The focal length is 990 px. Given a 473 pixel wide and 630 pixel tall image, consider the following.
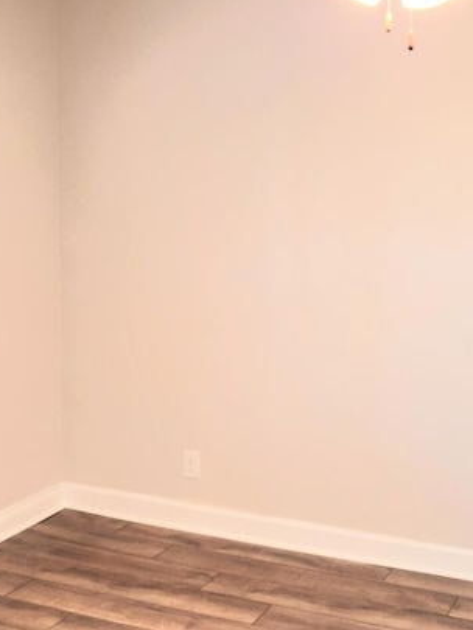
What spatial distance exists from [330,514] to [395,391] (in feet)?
1.95

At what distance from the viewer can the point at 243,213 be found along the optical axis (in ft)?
13.3

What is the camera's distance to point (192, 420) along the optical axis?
4274 millimetres

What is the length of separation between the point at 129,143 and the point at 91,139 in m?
0.20

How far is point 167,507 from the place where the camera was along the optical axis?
14.3ft

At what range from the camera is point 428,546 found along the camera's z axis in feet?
12.8

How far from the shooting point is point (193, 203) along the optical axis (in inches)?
163

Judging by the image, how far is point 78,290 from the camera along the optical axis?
4429mm

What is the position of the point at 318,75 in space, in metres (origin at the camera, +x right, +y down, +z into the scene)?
(0.32, -0.94, 3.87)

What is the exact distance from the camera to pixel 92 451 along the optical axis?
4502 mm

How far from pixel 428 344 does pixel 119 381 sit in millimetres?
1397

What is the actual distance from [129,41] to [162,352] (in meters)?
1.34

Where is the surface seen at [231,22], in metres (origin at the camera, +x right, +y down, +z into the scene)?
(-0.02, -1.18, 3.99)

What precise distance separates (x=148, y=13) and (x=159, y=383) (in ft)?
5.18

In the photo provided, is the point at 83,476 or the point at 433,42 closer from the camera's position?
the point at 433,42

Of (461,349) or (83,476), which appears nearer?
(461,349)

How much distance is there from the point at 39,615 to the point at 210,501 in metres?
1.05

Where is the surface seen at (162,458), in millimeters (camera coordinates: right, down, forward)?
(-326, 628, 4358)

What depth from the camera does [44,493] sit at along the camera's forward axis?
4.43 meters

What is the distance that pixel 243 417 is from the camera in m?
4.18
